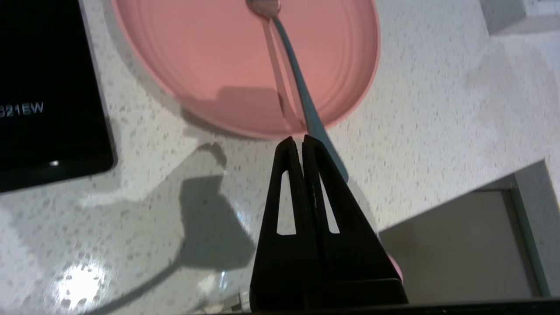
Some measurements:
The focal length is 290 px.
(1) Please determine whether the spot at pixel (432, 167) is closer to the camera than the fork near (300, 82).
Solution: no
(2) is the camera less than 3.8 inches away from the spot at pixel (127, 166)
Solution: no
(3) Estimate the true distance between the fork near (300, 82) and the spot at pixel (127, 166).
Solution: 5.4 inches
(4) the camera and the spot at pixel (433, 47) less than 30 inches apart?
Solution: yes
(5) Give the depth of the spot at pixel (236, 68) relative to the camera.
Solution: 8.5 inches
